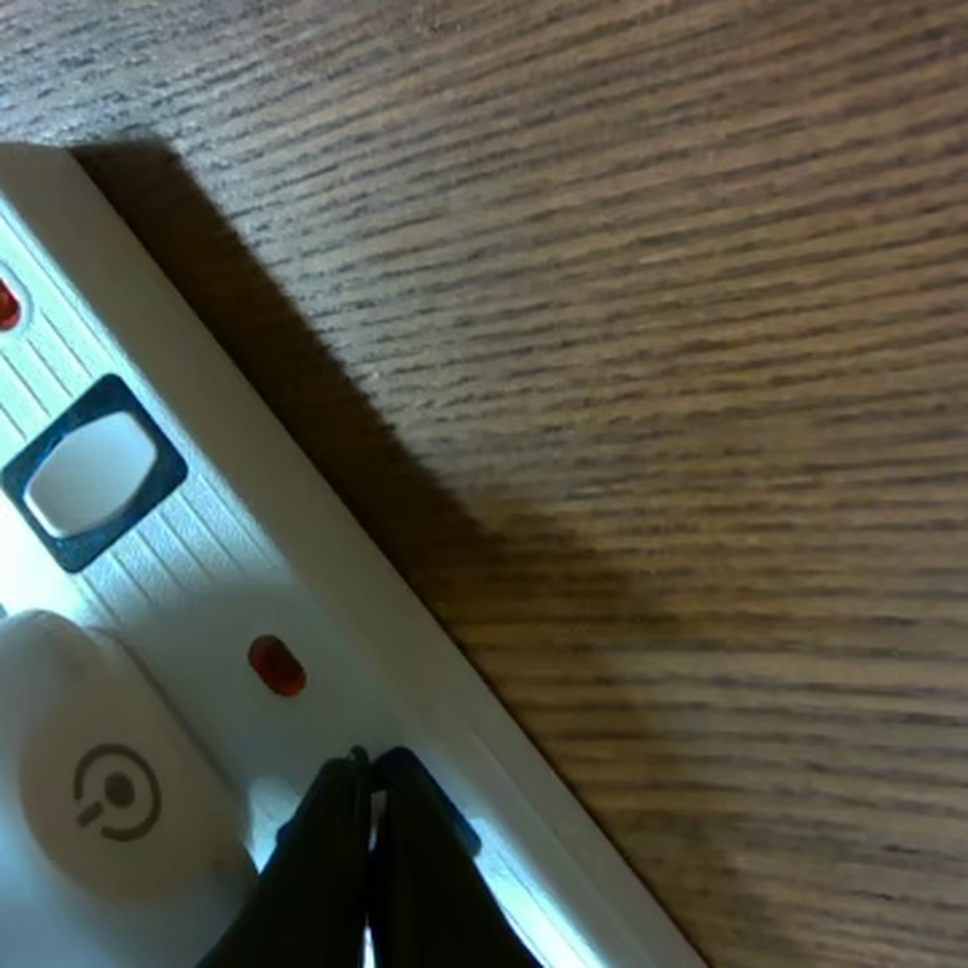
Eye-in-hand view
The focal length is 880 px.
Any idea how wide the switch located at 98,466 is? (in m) about 0.011 metres
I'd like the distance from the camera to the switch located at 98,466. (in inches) about 4.0 inches
